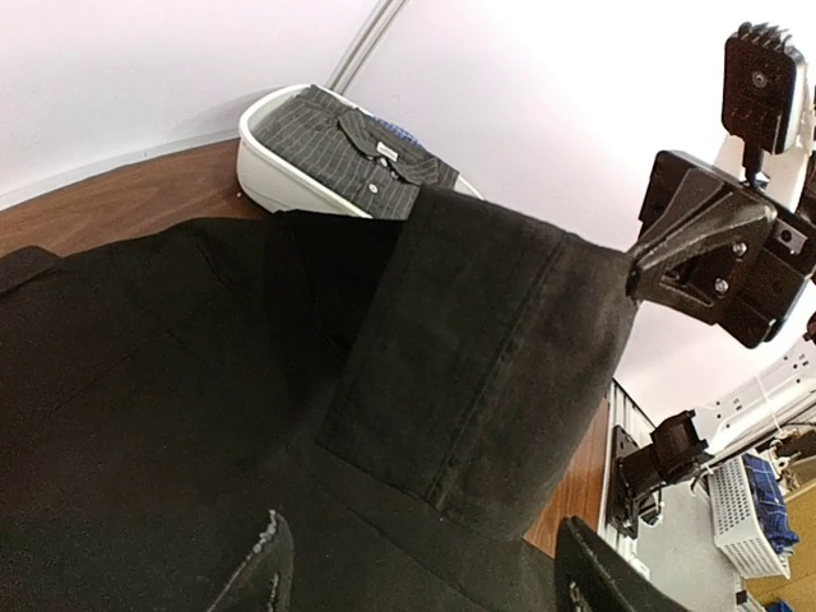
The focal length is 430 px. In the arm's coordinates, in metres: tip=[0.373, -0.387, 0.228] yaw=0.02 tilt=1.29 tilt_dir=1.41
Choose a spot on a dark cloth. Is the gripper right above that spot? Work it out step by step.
Dark cloth: pixel (176, 364)
Going straight down, the gripper lands at: (238, 603)
Offset right in the image ≈ -0.091 m
Offset up in the image ≈ 0.154 m
Image right, in the arm's axes = (cos(yaw), sin(yaw)) = (cos(0.02), sin(0.02)) = (1.000, 0.020)
Image up, in the arm's axes = (-sin(yaw), cos(yaw)) = (-0.020, 1.000)
Move = offset right * image right + offset up * image up = -0.091 * (1.000, 0.020) + 0.154 * (-0.020, 1.000) = (-0.094, 0.152) m
New position = tip + move = (0.373, -0.387) + (-0.094, 0.152) = (0.279, -0.235) m
Distance to move = sqrt((-0.094)^2 + 0.152^2) = 0.179 m
Lined up (within 0.02 m)? 0.179 >= 0.02, so no
